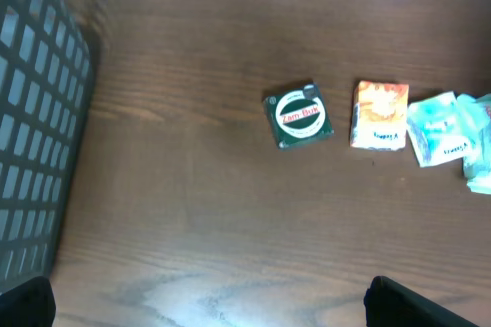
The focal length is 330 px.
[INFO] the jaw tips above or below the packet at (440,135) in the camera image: below
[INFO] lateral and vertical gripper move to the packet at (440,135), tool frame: 255 mm right, then 38 mm down
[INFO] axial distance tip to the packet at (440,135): 266 mm
